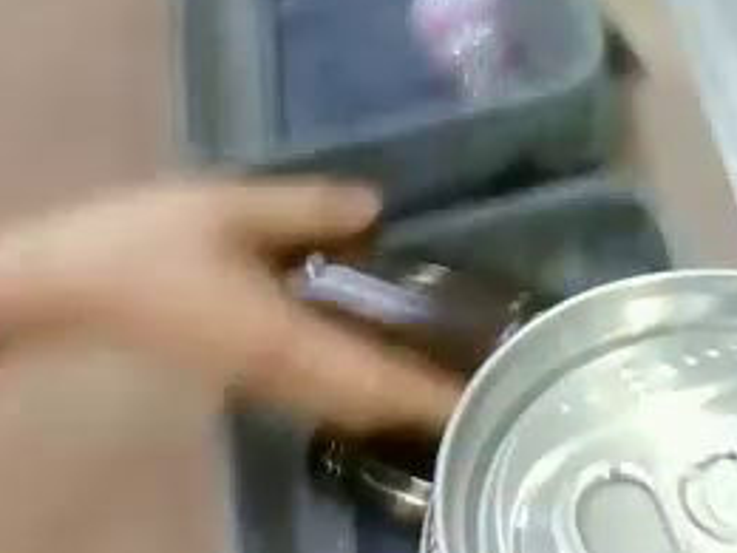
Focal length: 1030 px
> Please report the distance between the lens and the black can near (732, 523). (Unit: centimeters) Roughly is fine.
10 centimeters
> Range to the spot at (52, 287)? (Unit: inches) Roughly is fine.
14 inches
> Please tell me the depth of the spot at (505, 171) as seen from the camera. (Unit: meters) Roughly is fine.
0.53 meters
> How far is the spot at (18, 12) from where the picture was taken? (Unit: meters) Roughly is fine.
0.78 meters
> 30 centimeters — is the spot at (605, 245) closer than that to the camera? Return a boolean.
false
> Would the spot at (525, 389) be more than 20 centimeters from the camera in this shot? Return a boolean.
false
